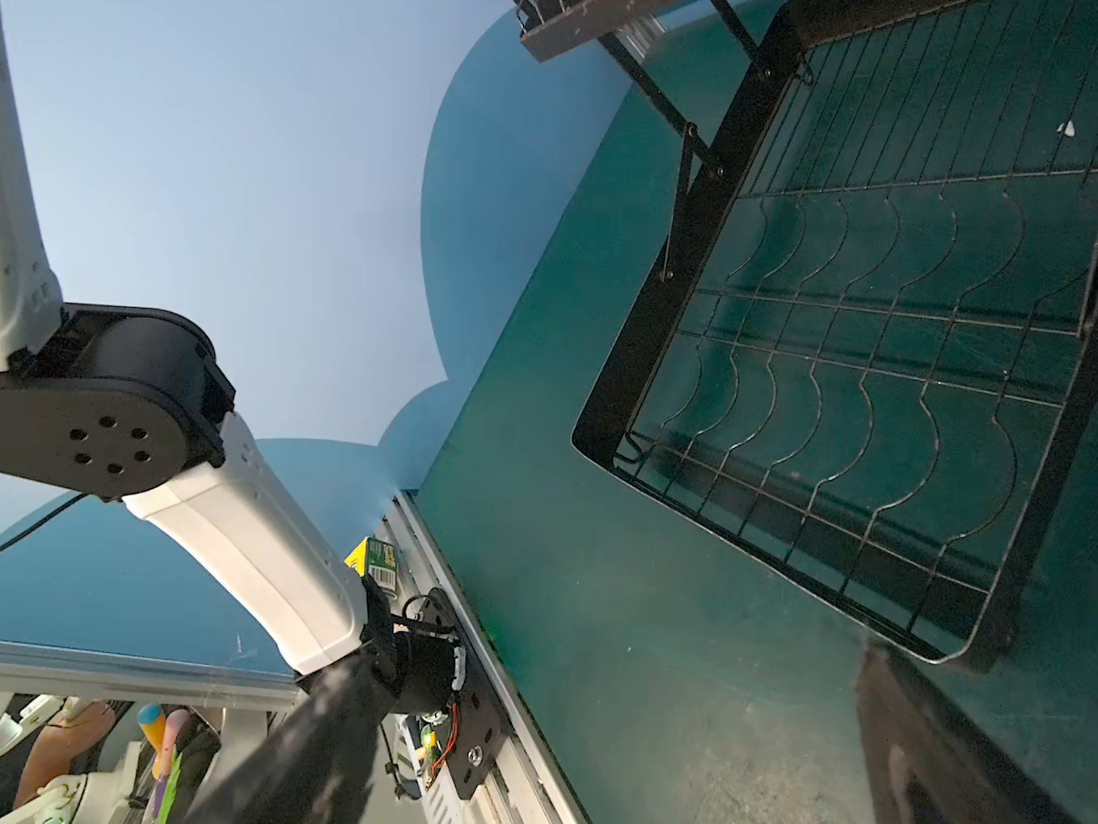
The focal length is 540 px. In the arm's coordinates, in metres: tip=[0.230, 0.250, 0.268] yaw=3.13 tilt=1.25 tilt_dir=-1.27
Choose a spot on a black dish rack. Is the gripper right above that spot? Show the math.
Black dish rack: at (858, 366)
Where the gripper would land: (981, 760)
Gap right in the picture ≈ 0.009 m, after correcting for the viewing angle (in raw pixels, the point is left of the landing spot)
Gap up in the picture ≈ 0.197 m
Picture right, in the arm's axes = (cos(yaw), sin(yaw)) = (cos(3.13), sin(3.13)) = (-1.000, 0.012)
Picture up, in the arm's axes = (-sin(yaw), cos(yaw)) = (-0.012, -1.000)
Move = gap right * picture right + gap up * picture up = 0.009 * (-1.000, 0.012) + 0.197 * (-0.012, -1.000) = (-0.011, -0.197) m
Goal = tip + move = (0.230, 0.250) + (-0.011, -0.197) = (0.219, 0.053) m
Distance to move = sqrt((-0.011)^2 + (-0.197)^2) = 0.197 m
Lined up (within 0.02 m)? 0.197 >= 0.02, so no
